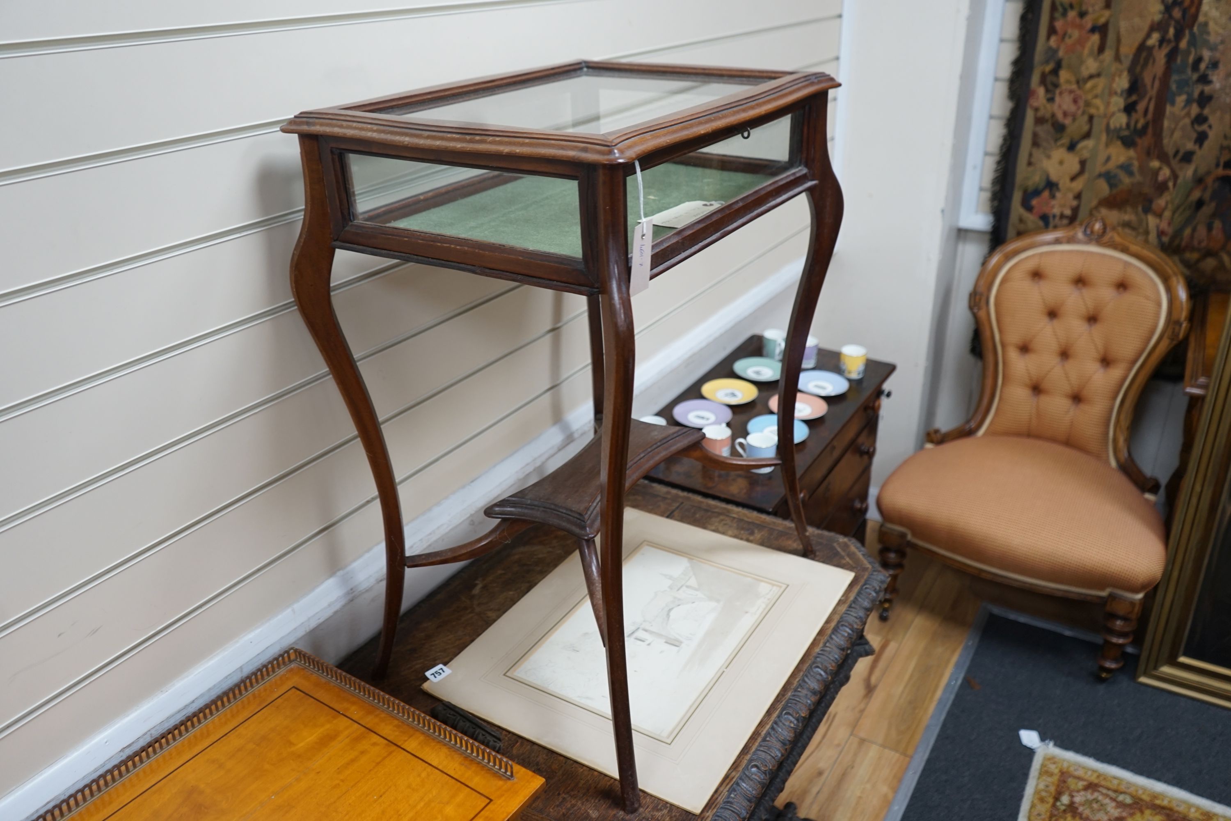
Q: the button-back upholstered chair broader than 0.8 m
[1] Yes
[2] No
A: 2
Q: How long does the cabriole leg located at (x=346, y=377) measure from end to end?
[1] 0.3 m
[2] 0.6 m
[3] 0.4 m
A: 2
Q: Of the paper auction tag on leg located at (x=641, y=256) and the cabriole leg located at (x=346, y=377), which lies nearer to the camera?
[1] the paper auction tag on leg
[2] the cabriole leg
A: 1
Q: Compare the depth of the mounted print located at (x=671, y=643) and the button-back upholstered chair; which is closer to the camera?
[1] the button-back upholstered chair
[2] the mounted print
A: 2
